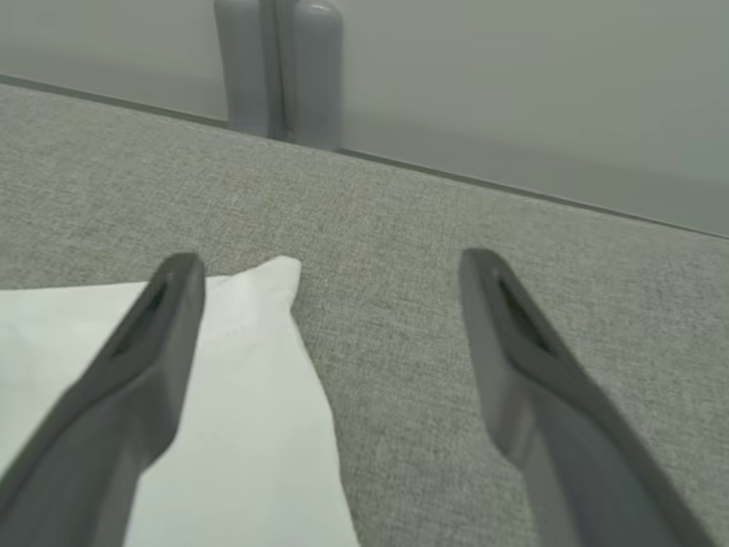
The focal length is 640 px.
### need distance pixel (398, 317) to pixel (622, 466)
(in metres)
0.126 m.

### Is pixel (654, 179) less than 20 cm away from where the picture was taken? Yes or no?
No.

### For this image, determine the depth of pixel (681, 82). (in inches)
18.1 in.

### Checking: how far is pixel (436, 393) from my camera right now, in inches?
7.3 in.

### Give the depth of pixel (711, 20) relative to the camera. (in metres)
0.420 m.

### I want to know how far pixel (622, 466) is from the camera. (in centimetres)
7.4 cm.

